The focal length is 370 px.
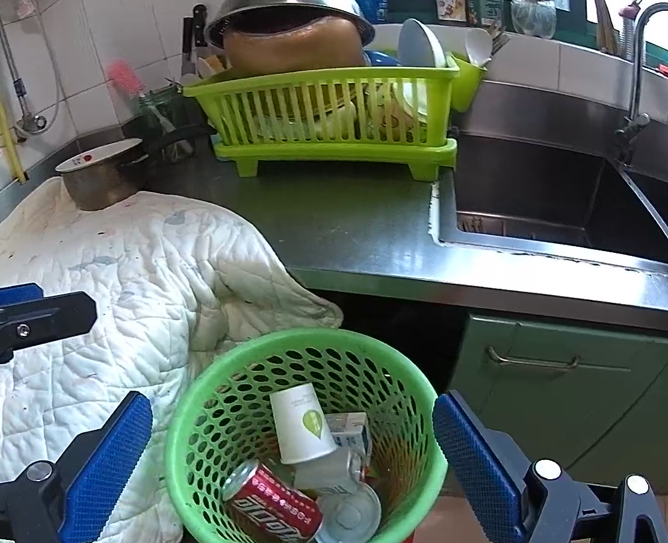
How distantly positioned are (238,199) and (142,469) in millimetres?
406

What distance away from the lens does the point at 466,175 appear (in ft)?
2.511

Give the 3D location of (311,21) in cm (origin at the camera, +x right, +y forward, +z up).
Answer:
(-2.0, 43.5, 35.2)

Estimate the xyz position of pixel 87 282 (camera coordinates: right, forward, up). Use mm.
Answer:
(-322, 410, -10)

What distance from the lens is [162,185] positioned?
651 mm

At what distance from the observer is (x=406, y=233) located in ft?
1.468

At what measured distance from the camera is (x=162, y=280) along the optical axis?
392 mm

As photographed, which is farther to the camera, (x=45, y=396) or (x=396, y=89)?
(x=396, y=89)

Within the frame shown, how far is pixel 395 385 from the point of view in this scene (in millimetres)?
384

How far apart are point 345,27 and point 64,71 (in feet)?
2.110

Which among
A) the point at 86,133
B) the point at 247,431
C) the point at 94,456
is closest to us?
the point at 94,456

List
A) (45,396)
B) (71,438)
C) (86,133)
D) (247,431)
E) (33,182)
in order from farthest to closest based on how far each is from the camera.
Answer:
(86,133)
(33,182)
(247,431)
(45,396)
(71,438)

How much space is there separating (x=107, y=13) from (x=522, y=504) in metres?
0.953

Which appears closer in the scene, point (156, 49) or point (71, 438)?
point (71, 438)

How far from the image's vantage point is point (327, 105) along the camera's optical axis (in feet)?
1.664

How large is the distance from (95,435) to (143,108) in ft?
2.581

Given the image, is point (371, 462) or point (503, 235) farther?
point (503, 235)

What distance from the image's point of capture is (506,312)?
1.273ft

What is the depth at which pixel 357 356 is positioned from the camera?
0.409 metres

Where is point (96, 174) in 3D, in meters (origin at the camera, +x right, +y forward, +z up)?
(-0.419, 0.551, 0.183)

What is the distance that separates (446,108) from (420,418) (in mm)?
399

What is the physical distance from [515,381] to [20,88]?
3.370ft

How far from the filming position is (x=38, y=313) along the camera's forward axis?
109 mm
